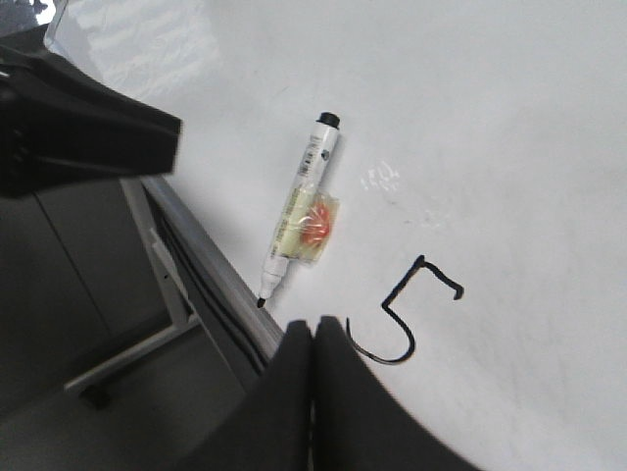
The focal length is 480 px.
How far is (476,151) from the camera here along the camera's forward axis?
10.22 inches

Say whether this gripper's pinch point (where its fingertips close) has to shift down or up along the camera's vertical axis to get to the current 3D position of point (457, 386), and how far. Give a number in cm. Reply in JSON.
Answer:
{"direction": "down", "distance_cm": 5.1}

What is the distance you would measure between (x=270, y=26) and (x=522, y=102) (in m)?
0.220

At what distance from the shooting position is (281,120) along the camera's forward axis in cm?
36.1

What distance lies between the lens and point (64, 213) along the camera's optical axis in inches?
37.61

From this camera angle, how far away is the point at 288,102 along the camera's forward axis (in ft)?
1.180

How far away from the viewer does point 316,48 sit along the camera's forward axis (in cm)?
34.9

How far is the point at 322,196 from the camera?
31.8 cm

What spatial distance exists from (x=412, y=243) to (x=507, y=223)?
2.12 inches

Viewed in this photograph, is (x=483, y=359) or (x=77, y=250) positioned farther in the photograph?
(x=77, y=250)

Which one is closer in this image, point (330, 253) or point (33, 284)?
point (330, 253)

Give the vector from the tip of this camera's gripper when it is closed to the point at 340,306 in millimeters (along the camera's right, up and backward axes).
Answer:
(14, -19, -184)

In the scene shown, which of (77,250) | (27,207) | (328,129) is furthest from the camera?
(77,250)

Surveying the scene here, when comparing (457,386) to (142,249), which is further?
(142,249)

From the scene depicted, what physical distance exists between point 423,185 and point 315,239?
0.078m

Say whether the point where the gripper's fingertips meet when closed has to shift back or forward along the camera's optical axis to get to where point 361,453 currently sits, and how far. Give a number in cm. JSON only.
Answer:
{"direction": "back", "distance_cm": 5.4}

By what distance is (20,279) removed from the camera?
1020mm

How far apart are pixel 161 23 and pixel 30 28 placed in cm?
34.5

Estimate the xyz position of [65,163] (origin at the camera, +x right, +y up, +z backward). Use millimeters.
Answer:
(-112, 27, -215)

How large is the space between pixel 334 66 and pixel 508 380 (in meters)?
0.226

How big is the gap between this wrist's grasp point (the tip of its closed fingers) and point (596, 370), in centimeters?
15.5

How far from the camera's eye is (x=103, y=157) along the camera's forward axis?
0.223m

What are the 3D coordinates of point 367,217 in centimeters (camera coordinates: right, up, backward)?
(3.1, 0.5, -29.8)

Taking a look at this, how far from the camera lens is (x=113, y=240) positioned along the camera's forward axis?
1054mm

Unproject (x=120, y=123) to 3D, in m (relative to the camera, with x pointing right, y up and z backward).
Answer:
(-0.090, 0.046, -0.220)

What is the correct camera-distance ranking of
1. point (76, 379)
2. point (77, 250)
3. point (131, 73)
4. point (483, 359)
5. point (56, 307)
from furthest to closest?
point (76, 379), point (56, 307), point (77, 250), point (131, 73), point (483, 359)

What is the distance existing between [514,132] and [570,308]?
3.58 inches
